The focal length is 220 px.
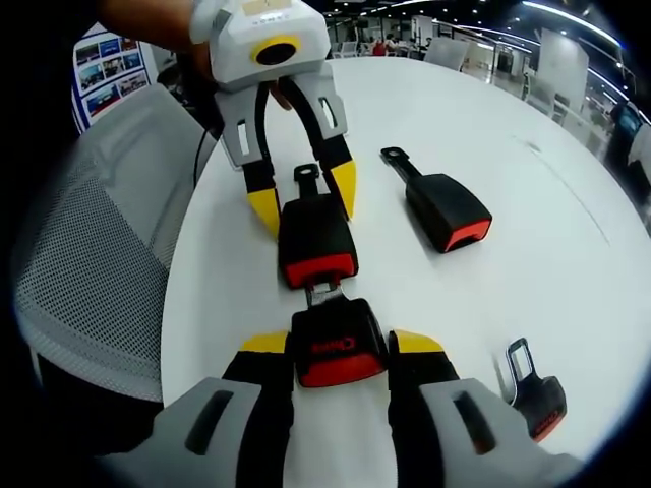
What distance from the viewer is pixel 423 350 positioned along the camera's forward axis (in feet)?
0.269

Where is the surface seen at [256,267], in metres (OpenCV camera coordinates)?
(-0.060, 0.023, 0.164)

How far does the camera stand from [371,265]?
0.505 feet

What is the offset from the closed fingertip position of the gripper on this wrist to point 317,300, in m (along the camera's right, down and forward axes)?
(-0.013, -0.024, 0.003)

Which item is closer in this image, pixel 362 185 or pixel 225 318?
pixel 225 318

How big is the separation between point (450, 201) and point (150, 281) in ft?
1.321

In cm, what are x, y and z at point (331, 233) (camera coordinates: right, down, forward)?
(-0.1, -0.4, 14.3)

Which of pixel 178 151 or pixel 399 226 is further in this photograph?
pixel 178 151

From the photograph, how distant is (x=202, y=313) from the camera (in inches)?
5.59

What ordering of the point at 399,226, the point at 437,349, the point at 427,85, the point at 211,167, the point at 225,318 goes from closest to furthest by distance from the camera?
1. the point at 437,349
2. the point at 225,318
3. the point at 399,226
4. the point at 211,167
5. the point at 427,85

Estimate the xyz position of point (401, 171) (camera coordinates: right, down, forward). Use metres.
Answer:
(0.074, -0.072, 0.214)

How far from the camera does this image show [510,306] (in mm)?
115

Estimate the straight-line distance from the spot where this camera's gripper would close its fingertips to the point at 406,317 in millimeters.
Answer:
45

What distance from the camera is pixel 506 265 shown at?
0.444 ft

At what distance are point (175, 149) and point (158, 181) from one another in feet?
0.217

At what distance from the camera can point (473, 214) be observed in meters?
0.136

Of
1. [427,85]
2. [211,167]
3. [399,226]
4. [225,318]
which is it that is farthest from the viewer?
[427,85]

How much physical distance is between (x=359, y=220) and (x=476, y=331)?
0.424ft

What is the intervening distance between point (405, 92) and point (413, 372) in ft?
1.894

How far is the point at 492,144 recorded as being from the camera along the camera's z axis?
9.88 inches

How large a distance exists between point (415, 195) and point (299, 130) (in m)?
0.233

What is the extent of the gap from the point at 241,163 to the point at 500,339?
0.751 feet

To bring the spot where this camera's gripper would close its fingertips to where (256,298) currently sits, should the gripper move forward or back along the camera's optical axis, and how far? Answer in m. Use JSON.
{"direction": "forward", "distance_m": 0.022}

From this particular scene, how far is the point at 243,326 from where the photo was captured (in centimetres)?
13.4

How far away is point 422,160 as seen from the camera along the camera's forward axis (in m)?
0.229

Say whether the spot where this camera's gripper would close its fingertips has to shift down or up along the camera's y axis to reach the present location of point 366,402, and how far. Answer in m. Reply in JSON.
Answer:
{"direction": "down", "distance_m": 0.034}

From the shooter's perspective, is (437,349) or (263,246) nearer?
(437,349)
